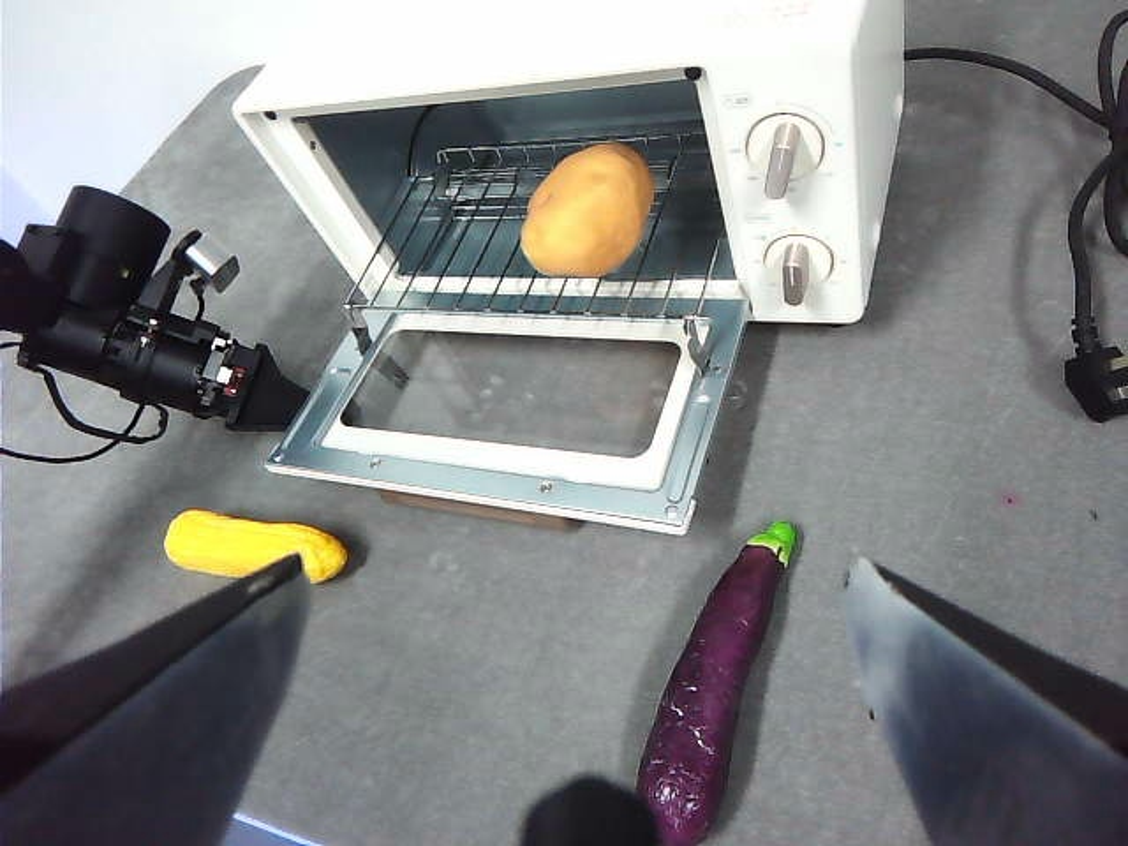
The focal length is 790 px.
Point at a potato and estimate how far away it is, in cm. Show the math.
Position in the image: (589, 210)
Endpoints: (587, 148), (587, 275)
Size in the image = 275 − 148 = 127 px
True size ≈ 7.2 cm
Depth = focal length × true size ÷ size in the image = 790 × 7.2 ÷ 127 = 44.8 cm
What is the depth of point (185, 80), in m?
0.998
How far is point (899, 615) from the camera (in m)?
0.113
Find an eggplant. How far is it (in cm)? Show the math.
Position in the image: (682, 767)
Endpoints: (674, 669), (742, 688)
Size in the image = √((742 − 674)² + (688 − 669)²) = 71 px
True size ≈ 3.2 cm
Depth = focal length × true size ÷ size in the image = 790 × 3.2 ÷ 71 = 35.6 cm
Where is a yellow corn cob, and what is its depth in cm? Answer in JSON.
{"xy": [205, 541], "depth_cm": 51.1}
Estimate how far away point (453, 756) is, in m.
0.414
